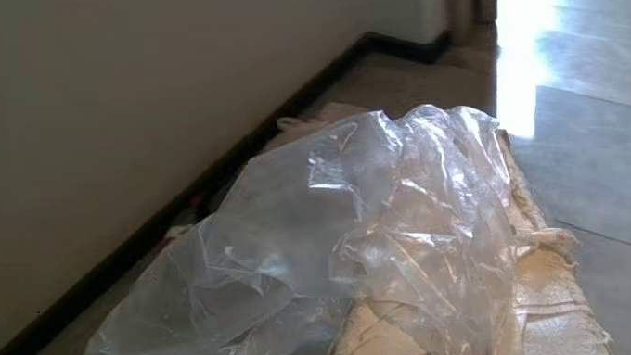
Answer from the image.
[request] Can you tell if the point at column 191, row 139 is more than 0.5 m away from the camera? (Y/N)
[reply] Y
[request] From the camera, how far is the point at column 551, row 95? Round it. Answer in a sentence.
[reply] The distance from the camera to the point at column 551, row 95 is 1.2 m.
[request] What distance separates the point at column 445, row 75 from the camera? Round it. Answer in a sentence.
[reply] From where the picture was taken, the point at column 445, row 75 is about 1.3 m away.
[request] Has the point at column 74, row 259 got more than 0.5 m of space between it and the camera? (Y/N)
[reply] Y
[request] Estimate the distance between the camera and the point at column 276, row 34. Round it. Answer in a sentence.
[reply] In this image, the depth of the point at column 276, row 34 is roughly 1.2 m.
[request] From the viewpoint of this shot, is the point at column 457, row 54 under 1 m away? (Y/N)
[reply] N
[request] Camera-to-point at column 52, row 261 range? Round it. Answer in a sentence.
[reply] Measured from the camera, the point at column 52, row 261 is 1.0 m away.
